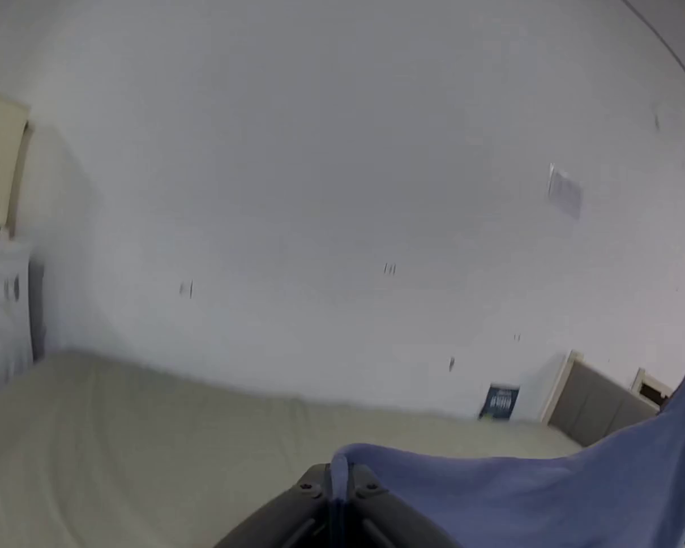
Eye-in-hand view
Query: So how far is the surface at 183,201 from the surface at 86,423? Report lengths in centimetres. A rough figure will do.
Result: Estimated: 70 cm.
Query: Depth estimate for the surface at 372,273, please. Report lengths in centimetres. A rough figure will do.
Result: It's about 105 cm away.
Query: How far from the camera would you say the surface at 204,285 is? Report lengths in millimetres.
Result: Close to 979 mm.
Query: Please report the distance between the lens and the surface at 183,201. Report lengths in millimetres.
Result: I'd estimate 938 mm.
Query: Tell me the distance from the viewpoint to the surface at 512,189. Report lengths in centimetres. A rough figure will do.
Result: Somewhere near 108 cm.
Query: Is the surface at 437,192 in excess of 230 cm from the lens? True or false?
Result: False.
